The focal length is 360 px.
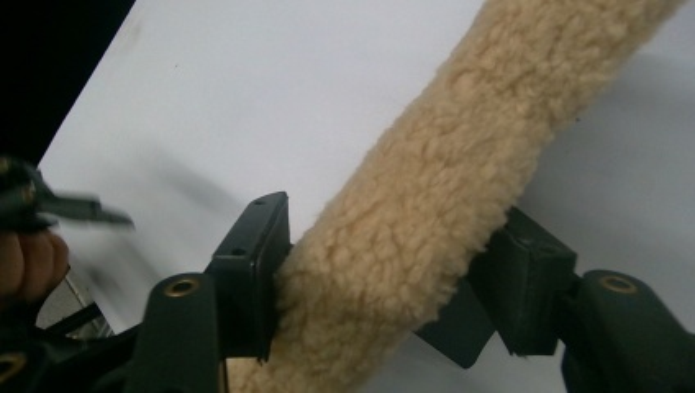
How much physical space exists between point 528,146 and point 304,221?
164 mm

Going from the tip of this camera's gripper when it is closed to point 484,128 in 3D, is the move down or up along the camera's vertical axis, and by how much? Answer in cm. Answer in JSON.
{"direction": "up", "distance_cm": 2.2}

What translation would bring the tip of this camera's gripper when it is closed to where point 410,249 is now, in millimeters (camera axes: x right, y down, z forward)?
(5, 5, -35)

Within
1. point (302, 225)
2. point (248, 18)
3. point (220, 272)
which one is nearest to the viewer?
point (220, 272)

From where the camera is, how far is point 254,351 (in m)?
0.07

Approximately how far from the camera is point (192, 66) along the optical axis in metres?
0.32

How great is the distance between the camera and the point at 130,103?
35.5 cm

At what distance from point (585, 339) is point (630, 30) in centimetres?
6.5

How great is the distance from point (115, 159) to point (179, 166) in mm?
96

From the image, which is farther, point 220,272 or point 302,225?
point 302,225

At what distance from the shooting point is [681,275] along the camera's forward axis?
0.14 meters

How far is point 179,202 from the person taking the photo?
283mm

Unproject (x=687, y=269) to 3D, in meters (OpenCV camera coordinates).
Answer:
(0.133, 0.029, 0.138)

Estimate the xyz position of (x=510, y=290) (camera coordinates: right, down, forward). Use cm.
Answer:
(3.5, 2.0, 7.6)

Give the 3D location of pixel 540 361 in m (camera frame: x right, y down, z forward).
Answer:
(0.083, 0.071, 0.152)

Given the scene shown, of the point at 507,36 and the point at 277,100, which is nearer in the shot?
the point at 507,36

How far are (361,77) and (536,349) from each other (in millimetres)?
198

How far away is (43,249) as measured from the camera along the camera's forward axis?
253mm

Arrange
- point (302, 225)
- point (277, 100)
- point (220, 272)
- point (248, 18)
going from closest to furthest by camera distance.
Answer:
1. point (220, 272)
2. point (302, 225)
3. point (277, 100)
4. point (248, 18)

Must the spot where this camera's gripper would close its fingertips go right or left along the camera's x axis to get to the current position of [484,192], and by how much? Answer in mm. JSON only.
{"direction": "right", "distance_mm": 21}

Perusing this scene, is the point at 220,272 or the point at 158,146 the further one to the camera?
the point at 158,146

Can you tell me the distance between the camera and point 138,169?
0.32 meters

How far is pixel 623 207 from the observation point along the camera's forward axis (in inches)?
6.01

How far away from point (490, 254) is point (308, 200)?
15.5cm

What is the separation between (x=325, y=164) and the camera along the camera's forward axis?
0.23m

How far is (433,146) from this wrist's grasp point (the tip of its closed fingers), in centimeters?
3.9

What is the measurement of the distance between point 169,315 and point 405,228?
0.158ft
